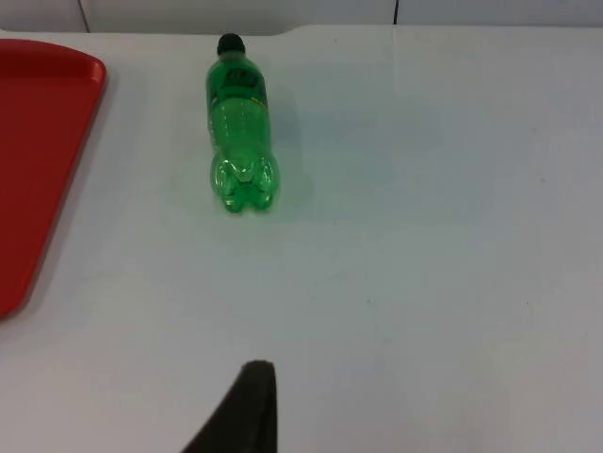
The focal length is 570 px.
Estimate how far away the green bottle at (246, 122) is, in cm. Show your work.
Actual span ≈ 5.7 cm
Endpoints: (208, 124), (268, 121)
Span in pixels = √((268 − 208)² + (124 − 121)²) = 60 px
Distance = focal length × actual span / span in pixels = 570 × 5.7 / 60 = 54.1 cm
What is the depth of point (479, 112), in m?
0.612
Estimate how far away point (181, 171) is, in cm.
55.9
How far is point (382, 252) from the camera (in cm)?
49.1
